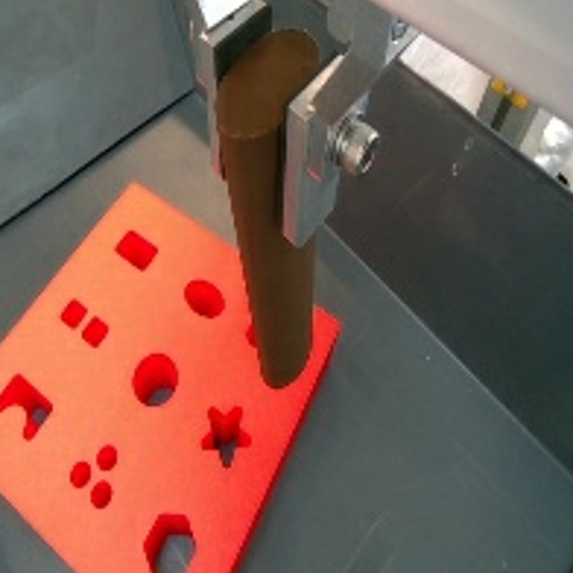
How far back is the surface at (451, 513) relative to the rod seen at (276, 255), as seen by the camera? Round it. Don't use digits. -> twenty-three centimetres
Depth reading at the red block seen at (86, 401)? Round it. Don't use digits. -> thirty-four centimetres
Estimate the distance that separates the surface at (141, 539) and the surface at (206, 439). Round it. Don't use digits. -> seven centimetres
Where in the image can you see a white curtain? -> no white curtain in view
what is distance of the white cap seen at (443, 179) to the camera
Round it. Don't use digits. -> no white cap in this image
